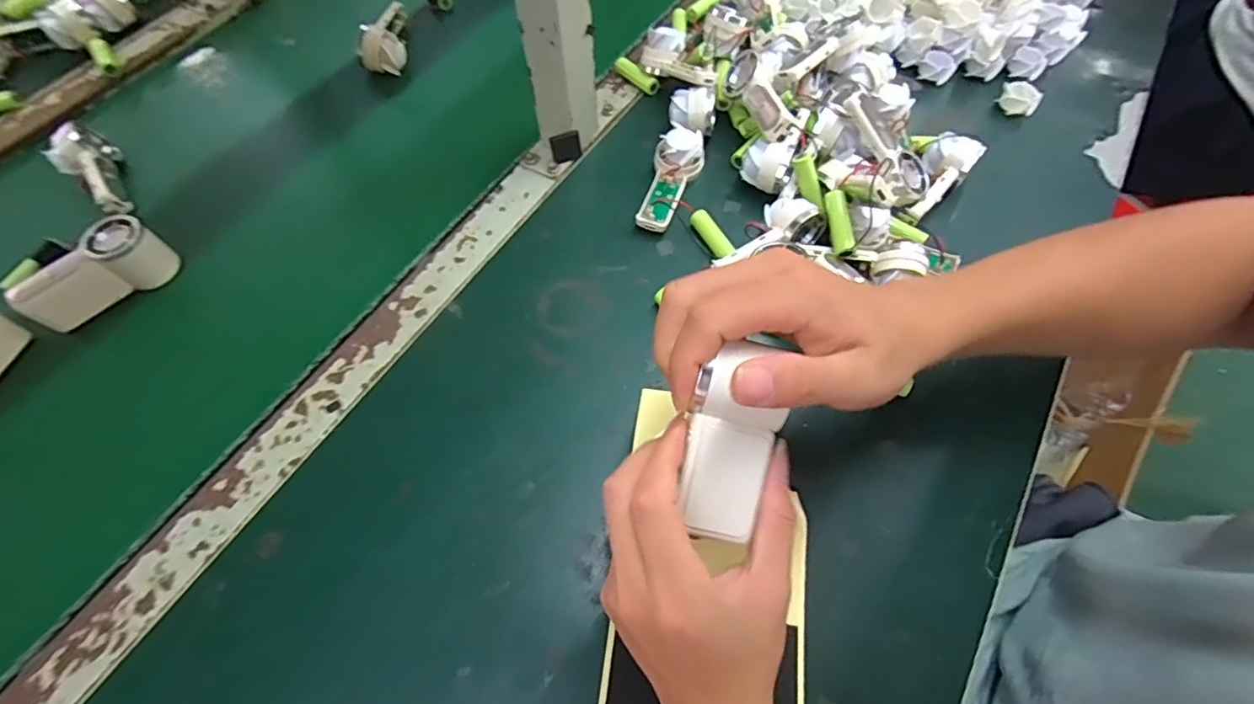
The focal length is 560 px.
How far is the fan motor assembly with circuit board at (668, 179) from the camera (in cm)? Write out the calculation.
Opposite edges: (687, 128), (656, 232)
Actual size ≈ 8.7 cm
Apparent size = √((687 - 656)² + (232 - 128)²) = 109 px
Depth = focal length · actual size / apparent size = 560 · 8.7 / 109 = 44.7 cm
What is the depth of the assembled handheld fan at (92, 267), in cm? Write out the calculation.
Opposite edges: (36, 322), (155, 234)
Actual size ≈ 11.1 cm
Apparent size = √((155 - 36)² + (322 - 234)²) = 148 px
Depth = focal length · actual size / apparent size = 560 · 11.1 / 148 = 42.0 cm
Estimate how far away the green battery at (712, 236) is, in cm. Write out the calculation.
Opposite edges: (693, 210), (727, 256)
Actual size ≈ 4.4 cm
Apparent size = √((727 - 693)² + (256 - 210)²) = 57 px
Depth = focal length · actual size / apparent size = 560 · 4.4 / 57 = 43.2 cm
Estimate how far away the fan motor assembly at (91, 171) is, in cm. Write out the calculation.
Opposite edges: (52, 133), (134, 207)
Actual size ≈ 9.4 cm
Apparent size = √((134 - 52)² + (207 - 133)²) = 110 px
Depth = focal length · actual size / apparent size = 560 · 9.4 / 110 = 47.9 cm
